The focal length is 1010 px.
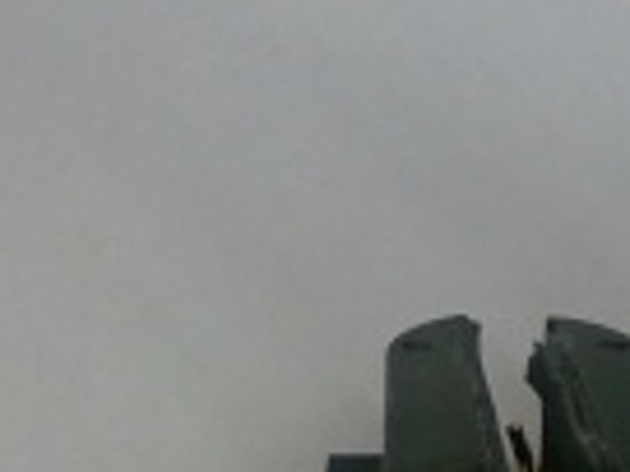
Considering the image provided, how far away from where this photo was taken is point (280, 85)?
148 mm

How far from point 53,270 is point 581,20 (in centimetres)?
8.2

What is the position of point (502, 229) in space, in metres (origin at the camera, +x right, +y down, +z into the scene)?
(0.025, -0.001, 0.132)

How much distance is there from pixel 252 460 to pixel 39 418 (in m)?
0.028

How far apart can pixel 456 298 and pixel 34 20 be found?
0.257 ft

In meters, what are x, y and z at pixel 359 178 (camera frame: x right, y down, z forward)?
(0.006, -0.008, 0.139)

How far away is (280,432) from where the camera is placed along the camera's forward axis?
0.401ft

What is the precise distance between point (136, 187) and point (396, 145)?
0.118ft

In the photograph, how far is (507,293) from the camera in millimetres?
128

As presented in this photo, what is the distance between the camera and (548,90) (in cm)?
14.2

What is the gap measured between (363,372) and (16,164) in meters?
0.059

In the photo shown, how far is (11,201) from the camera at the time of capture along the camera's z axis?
14.4 cm

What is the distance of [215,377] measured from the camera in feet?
0.417

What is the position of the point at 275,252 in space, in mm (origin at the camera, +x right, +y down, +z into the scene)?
(-5, 2, 135)

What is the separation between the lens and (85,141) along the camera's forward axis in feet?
0.485

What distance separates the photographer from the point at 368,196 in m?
0.137

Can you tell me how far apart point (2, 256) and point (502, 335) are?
2.65 inches

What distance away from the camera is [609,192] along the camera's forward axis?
0.133 m
